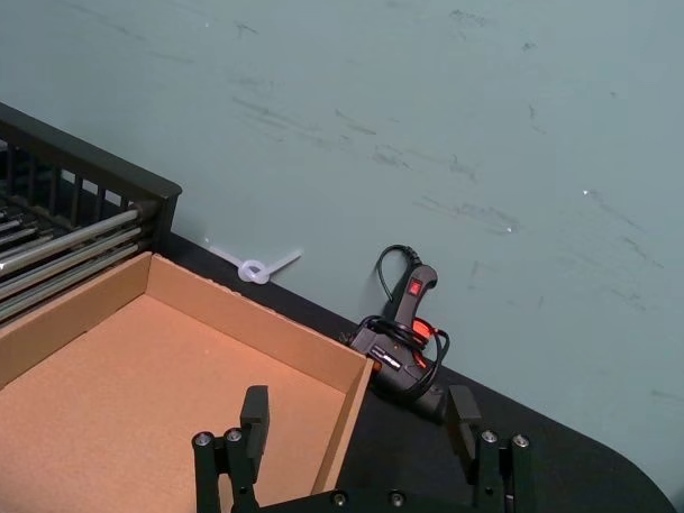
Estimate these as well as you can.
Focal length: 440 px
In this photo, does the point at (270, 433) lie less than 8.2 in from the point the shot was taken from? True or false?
False.
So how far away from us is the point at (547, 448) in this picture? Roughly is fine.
15 in.
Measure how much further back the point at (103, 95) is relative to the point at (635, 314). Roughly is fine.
4 in.
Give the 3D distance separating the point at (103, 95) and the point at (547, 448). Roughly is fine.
21 in.
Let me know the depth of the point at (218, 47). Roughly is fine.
15 in.
